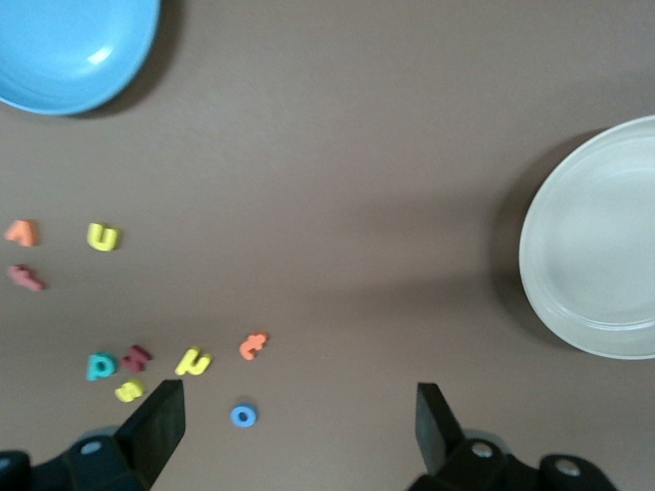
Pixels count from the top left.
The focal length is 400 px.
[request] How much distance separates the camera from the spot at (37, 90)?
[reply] Roughly 33.0 centimetres from the viewpoint.
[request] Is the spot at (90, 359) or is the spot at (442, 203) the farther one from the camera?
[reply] I'd go with the spot at (90, 359).
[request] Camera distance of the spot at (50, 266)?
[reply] It's roughly 39.0 centimetres from the lens.
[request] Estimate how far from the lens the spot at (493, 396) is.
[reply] Looks like 38.0 centimetres.
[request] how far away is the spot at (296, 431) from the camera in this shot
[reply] Close to 41.1 centimetres.
